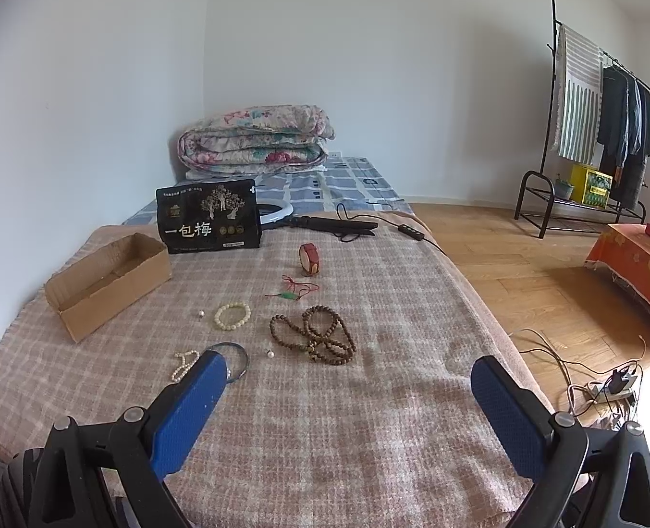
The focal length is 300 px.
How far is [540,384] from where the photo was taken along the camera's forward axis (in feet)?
2.083

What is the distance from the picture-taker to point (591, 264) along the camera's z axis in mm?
1125

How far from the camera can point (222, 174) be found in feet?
4.345

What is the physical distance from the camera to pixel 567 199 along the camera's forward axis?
1.473 metres

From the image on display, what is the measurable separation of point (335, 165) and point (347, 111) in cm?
43.5

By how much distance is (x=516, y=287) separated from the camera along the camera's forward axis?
1068 mm

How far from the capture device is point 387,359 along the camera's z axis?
36.4 centimetres

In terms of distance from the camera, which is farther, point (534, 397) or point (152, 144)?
point (152, 144)

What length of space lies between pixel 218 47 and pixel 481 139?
73.05 inches

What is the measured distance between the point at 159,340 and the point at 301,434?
25.8cm

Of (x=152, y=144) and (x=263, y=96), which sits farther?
(x=263, y=96)

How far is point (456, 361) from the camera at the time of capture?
35.4 cm

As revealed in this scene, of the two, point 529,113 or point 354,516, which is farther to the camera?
point 529,113

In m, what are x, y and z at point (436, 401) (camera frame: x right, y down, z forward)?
(0.128, 0.160, 0.300)

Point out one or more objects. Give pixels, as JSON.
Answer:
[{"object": "brown bead string", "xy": [317, 335]}]

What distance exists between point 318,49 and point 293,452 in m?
1.900

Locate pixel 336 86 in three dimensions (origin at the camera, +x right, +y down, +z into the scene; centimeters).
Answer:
(5.0, -107.9, 156.8)

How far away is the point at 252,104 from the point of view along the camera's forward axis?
1.597 metres
